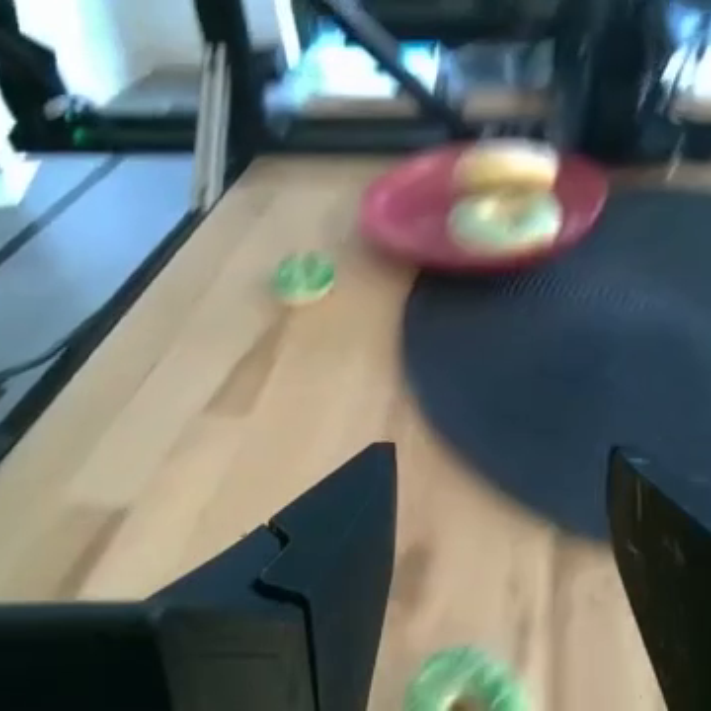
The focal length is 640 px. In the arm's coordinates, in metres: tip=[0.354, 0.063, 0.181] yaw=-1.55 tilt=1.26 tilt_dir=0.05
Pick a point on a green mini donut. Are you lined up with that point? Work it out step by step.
Green mini donut: at (465, 682)
Spot straight below the gripper: below the image
Error right in the image: about -0.019 m
Error up in the image: about 0.046 m
Image right, in the arm's axes = (cos(yaw), sin(yaw)) = (cos(-1.55), sin(-1.55)) = (0.021, -1.000)
Image up, in the arm's axes = (-sin(yaw), cos(yaw)) = (1.000, 0.021)
Move = error right * image right + error up * image up = -0.019 * (0.021, -1.000) + 0.046 * (1.000, 0.021) = (0.046, 0.020) m
Goal = tip + move = (0.354, 0.063) + (0.046, 0.020) = (0.400, 0.083) m
Distance to move = sqrt(0.046^2 + 0.020^2) = 0.050 m
Lined up (within 0.02 m)? 0.050 >= 0.02, so no
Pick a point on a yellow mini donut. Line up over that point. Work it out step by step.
Yellow mini donut: at (504, 164)
Spot straight below the gripper: below the image
Error right in the image: about 0.023 m
Error up in the image: about 0.406 m
Image right, in the arm's axes = (cos(yaw), sin(yaw)) = (cos(-1.55), sin(-1.55)) = (0.021, -1.000)
Image up, in the arm's axes = (-sin(yaw), cos(yaw)) = (1.000, 0.021)
Move = error right * image right + error up * image up = 0.023 * (0.021, -1.000) + 0.406 * (1.000, 0.021) = (0.406, -0.014) m
Goal = tip + move = (0.354, 0.063) + (0.406, -0.014) = (0.760, 0.049) m
Distance to move = sqrt(0.406^2 + (-0.014)^2) = 0.406 m
Lined up already (within 0.02 m)? 0.406 >= 0.02, so no
